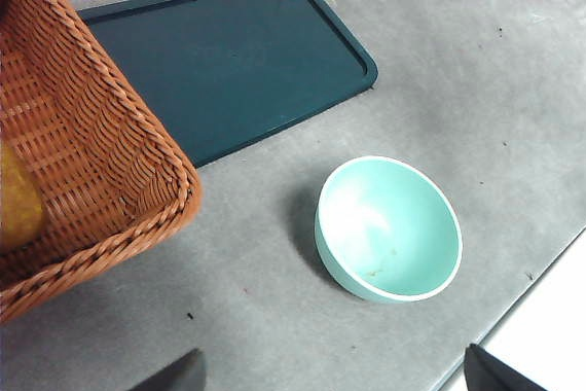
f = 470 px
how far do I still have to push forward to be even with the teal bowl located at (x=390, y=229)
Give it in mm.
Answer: 285 mm.
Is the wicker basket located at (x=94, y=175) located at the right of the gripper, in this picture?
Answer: No.
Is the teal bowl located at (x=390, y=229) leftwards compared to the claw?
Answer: No.
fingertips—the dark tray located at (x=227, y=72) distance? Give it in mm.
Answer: 360 mm.
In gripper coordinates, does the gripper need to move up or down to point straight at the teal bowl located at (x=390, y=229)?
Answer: Down.
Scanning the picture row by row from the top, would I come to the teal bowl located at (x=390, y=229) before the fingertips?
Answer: Yes.
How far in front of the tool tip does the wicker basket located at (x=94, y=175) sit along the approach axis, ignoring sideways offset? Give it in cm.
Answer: 22.0 cm.
